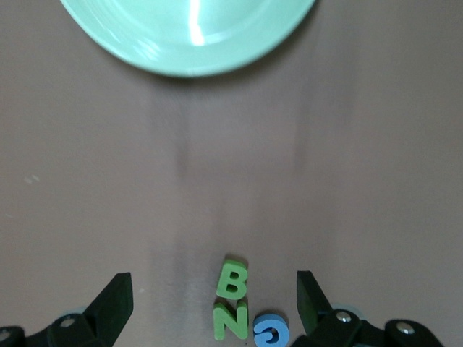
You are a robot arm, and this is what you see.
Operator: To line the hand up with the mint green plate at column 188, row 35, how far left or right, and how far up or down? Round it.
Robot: Left by 2 centimetres, up by 16 centimetres.
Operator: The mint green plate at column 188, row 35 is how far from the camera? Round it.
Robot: 21 centimetres.
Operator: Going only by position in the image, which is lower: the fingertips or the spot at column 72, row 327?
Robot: The spot at column 72, row 327.
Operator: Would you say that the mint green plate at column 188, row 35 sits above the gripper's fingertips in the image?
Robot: Yes.
